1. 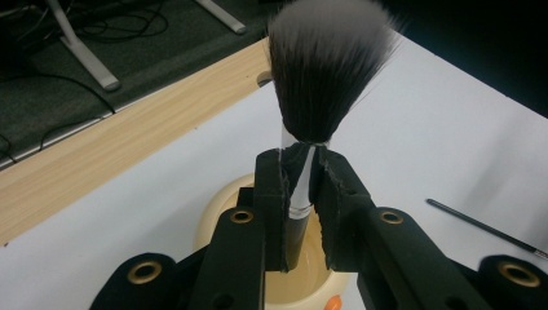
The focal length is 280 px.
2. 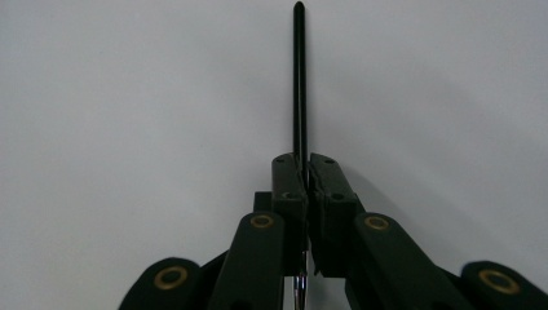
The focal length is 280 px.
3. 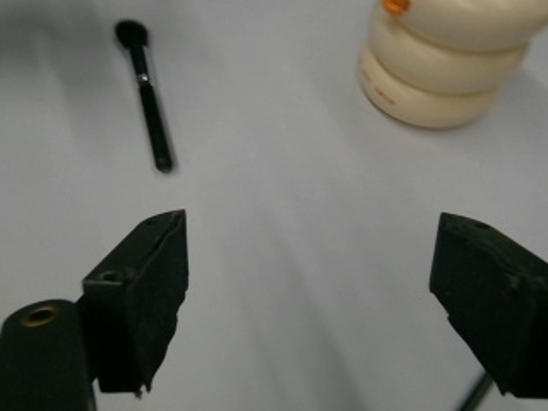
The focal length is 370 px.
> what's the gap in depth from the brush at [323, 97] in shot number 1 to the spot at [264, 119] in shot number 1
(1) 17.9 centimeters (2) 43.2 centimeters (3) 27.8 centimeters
3
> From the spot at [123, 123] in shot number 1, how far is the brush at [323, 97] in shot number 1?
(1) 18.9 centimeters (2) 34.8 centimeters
2
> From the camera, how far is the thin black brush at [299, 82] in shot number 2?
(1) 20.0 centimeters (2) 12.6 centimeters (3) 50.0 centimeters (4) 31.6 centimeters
2
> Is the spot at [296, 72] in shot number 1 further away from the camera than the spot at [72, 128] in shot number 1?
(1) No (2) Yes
1
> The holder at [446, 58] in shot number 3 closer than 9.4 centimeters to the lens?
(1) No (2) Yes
1
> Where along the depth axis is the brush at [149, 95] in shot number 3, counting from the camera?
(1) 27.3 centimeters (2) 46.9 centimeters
1
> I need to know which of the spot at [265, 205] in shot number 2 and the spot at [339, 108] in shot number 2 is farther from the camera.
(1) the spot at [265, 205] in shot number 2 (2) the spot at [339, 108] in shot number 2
2
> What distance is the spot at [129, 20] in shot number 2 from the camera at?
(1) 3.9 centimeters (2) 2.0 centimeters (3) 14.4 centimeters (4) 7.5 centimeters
3
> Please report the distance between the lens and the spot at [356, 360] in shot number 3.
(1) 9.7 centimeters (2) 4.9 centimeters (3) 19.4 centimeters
3
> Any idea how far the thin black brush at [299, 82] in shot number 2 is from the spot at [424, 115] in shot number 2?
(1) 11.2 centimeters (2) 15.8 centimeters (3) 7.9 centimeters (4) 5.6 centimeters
4
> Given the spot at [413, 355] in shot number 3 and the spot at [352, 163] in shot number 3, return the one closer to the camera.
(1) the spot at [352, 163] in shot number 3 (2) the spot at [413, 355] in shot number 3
2
